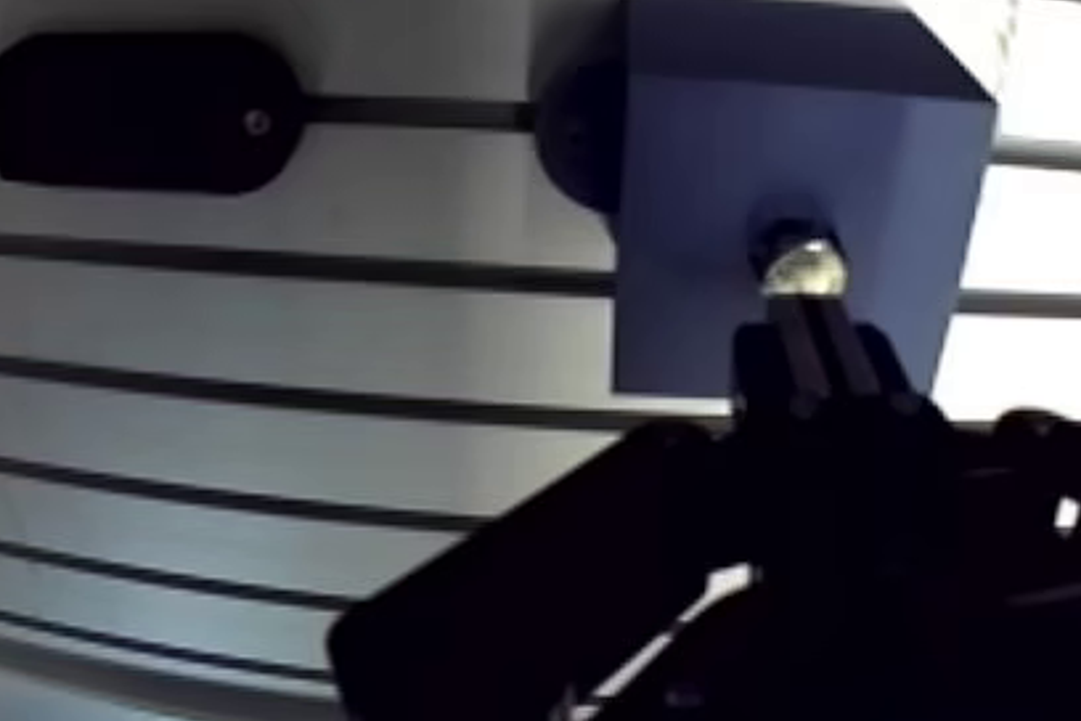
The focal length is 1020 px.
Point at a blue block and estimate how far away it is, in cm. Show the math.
Pixel: (806, 112)
Endpoints: (622, 193), (974, 206)
Apparent size = √((974 − 622)² + (206 − 193)²) = 352 px
Actual size ≈ 7.3 cm
Distance = focal length × actual size / apparent size = 1020 × 7.3 / 352 = 21.2 cm
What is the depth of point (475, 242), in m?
0.288
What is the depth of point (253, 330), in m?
0.303
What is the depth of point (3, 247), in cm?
29.4
